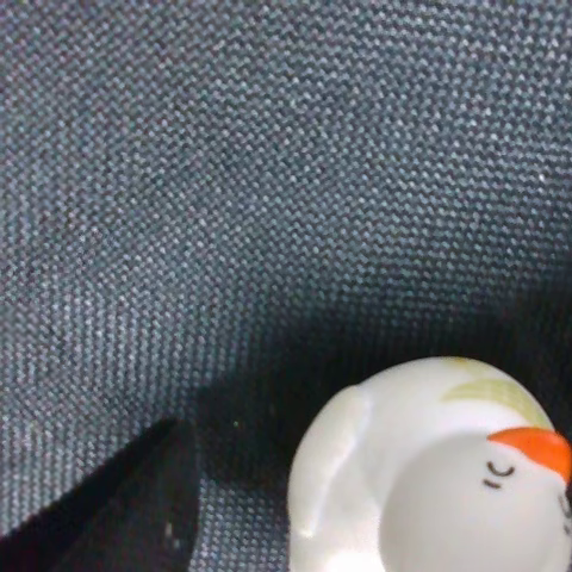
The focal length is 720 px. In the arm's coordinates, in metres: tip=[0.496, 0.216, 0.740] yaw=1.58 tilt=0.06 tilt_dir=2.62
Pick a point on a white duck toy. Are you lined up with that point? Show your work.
White duck toy: at (422, 477)
Going straight down, the gripper lands at: (408, 466)
Offset right in the image: about 0.001 m
Offset up in the image: about 0.011 m
Image right, in the arm's axes = (cos(yaw), sin(yaw)) = (cos(1.58), sin(1.58)) = (-0.009, 1.000)
Image up, in the arm's axes = (-sin(yaw), cos(yaw)) = (-1.000, -0.009)
Move = offset right * image right + offset up * image up = 0.001 * (-0.009, 1.000) + 0.011 * (-1.000, -0.009) = (-0.011, 0.001) m
Goal = tip + move = (0.496, 0.216) + (-0.011, 0.001) = (0.485, 0.217) m
Distance to move = sqrt((-0.011)^2 + 0.001^2) = 0.011 m
Lined up (within 0.02 m)? 0.011 < 0.02, so yes
